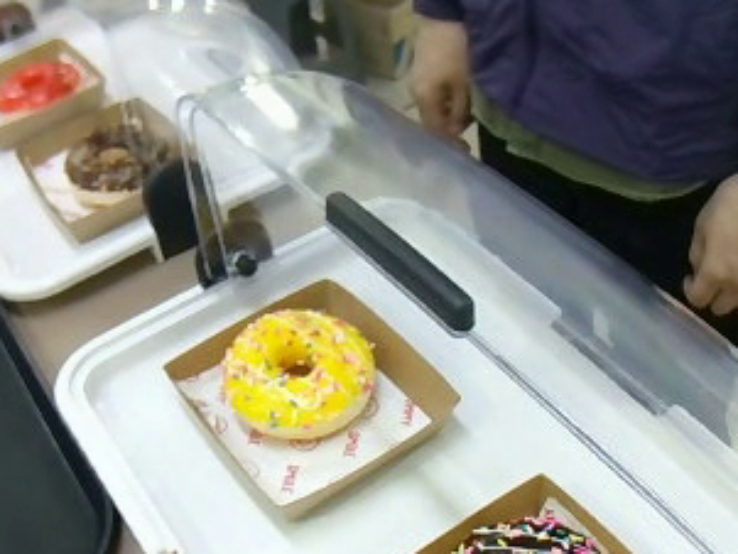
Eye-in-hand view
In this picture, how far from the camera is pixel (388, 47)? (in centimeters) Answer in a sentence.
From where the picture was taken, pixel (388, 47) is about 244 centimeters away.

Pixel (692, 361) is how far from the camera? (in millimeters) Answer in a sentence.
Pixel (692, 361) lies at roughly 355 millimeters from the camera.

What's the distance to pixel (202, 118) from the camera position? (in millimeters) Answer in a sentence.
Pixel (202, 118) sits 533 millimeters from the camera.

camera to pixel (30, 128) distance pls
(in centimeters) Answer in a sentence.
The z-distance from the camera to pixel (30, 128) is 80 centimeters.

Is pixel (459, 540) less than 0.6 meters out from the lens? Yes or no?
Yes

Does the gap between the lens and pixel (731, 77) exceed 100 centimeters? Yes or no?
No

